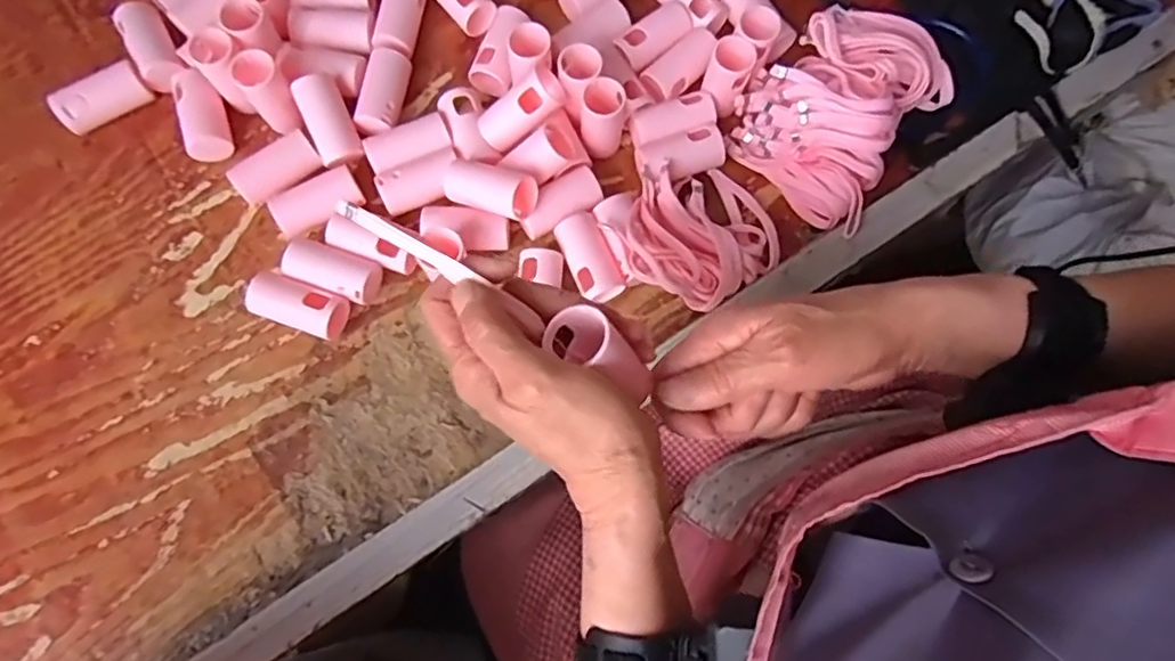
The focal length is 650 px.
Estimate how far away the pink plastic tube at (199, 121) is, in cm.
49.0
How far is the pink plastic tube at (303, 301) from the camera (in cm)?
45.5
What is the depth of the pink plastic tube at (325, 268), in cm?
46.3
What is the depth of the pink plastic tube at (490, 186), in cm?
45.0
